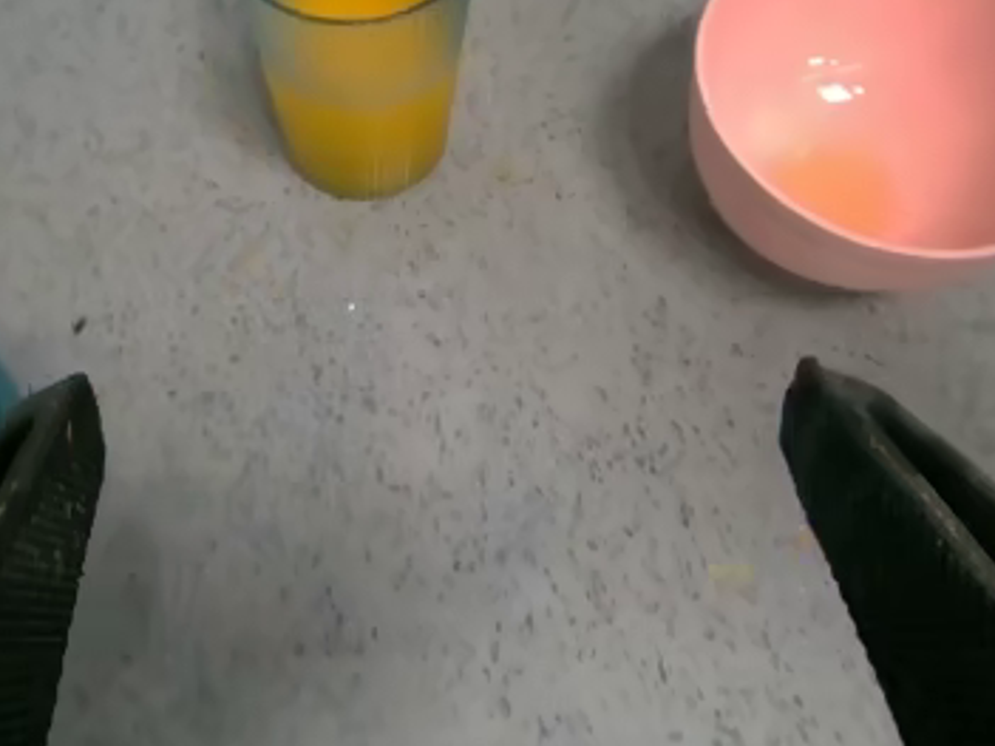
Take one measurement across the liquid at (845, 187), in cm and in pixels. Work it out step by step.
True span ≈ 4.9 cm
Edges: (775, 164), (894, 204)
Span in pixels = √((894 − 775)² + (204 − 164)²) = 126 px
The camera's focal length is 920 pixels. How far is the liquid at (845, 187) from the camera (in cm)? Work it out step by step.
Distance = focal length × true span ÷ span in pixels = 920 × 4.9 ÷ 126 = 35.8 cm
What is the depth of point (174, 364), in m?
0.366
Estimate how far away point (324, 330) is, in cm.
36.8
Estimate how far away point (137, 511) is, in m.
0.347
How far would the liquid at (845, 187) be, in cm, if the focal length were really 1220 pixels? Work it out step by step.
Distance = focal length × true span ÷ span in pixels = 1220 × 4.9 ÷ 126 = 47.4 cm
